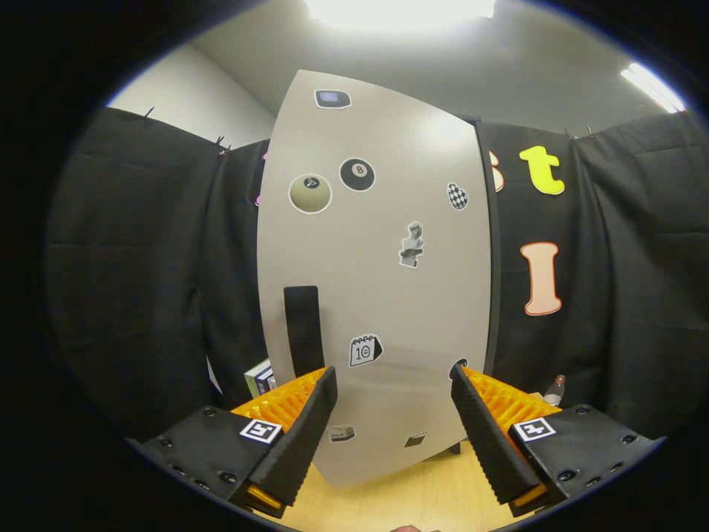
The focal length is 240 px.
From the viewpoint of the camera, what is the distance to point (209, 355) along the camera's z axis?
0.898 meters

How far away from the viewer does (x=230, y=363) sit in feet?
2.894

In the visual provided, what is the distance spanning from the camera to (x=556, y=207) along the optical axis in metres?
0.704

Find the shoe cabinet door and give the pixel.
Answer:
(378, 281)

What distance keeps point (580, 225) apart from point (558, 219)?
118 millimetres

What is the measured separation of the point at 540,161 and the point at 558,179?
12.3cm

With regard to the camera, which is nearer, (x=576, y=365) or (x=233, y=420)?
(x=233, y=420)

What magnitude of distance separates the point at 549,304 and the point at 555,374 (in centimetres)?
35.0

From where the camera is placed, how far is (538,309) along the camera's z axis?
0.700m

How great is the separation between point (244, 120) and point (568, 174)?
2365mm

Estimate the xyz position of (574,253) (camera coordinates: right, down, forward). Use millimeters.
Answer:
(859, -70, 663)

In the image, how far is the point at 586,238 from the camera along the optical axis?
0.638 m

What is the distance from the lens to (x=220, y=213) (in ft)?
3.165

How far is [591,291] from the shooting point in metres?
0.610

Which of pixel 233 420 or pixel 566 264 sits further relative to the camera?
pixel 566 264

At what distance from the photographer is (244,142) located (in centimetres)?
163.2

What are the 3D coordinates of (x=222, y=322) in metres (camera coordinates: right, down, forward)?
(-0.578, 0.263, 0.906)
